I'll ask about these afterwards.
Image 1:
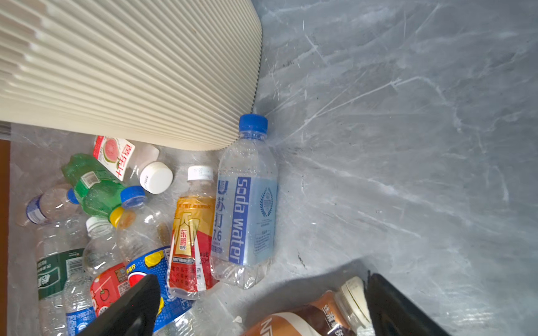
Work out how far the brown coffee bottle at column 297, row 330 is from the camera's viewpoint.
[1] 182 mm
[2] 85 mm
[1]
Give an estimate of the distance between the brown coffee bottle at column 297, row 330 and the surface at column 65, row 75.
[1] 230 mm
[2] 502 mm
[1]
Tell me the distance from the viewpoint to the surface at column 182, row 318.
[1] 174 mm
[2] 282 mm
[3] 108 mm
[2]
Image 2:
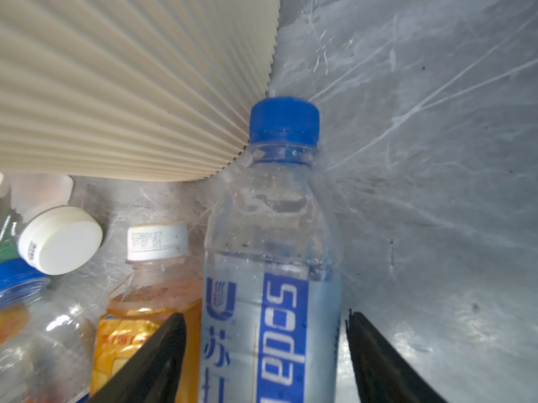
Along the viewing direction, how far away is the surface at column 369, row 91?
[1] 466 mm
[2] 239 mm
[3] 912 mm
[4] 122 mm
[4]
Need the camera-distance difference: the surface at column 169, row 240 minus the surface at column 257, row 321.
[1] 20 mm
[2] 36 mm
[2]
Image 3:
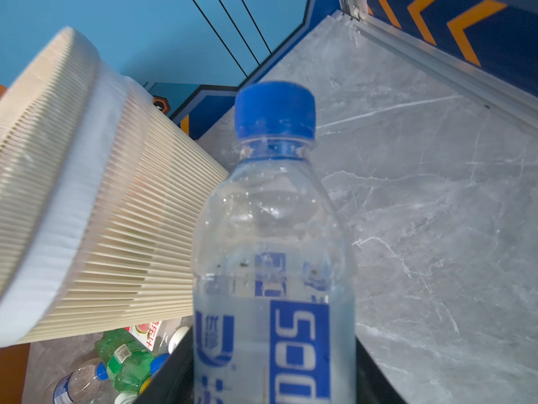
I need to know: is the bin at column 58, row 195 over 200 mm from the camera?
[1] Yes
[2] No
[2]
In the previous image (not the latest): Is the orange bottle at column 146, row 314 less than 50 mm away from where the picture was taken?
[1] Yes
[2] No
[2]
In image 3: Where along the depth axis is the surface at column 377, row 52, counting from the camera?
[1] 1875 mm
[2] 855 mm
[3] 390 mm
[3]
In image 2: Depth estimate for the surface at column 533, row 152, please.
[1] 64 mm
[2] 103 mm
[2]
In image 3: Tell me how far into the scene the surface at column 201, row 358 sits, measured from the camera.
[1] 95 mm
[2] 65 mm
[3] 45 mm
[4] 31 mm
[2]
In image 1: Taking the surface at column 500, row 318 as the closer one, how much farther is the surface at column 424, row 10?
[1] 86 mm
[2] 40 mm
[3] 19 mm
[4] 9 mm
[2]
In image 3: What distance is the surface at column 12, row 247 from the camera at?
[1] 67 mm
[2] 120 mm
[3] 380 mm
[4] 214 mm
[2]
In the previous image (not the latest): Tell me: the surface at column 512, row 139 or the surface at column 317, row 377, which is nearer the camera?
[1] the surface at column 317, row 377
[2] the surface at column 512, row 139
[1]
